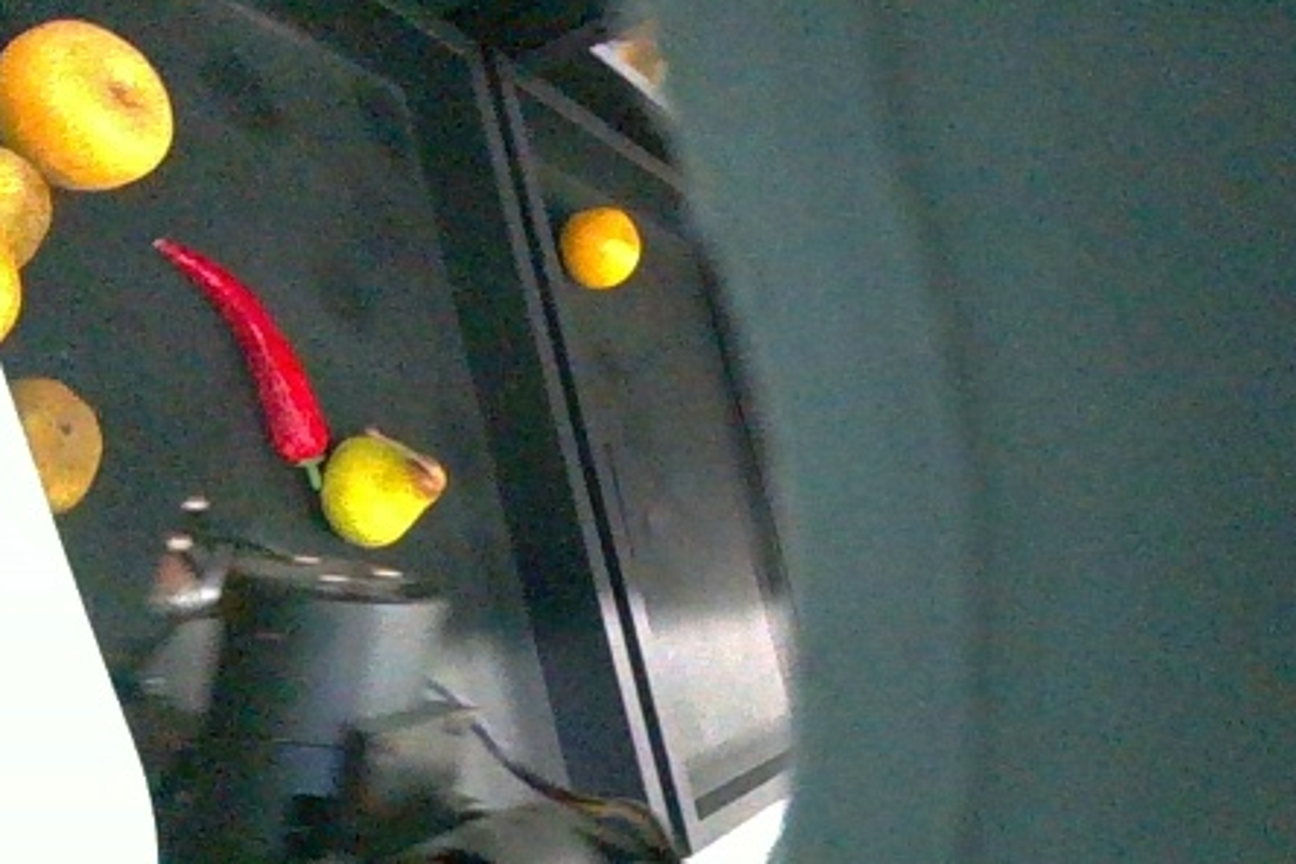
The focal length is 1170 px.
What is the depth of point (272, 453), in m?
0.718
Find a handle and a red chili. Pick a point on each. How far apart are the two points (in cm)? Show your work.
Handle: pixel (1101, 567), depth ≈ 6.1 cm
Red chili: pixel (258, 348), depth ≈ 70.1 cm
Offset across the image ≈ 34.5 cm
Depth offset = 70.1 - 6.1 = 64.0 cm
Distance = √(offset across the image² + depth offset²) = √(34.5² + 64.0²) = 72.7 cm
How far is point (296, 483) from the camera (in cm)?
73.0
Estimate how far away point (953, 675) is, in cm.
6.7
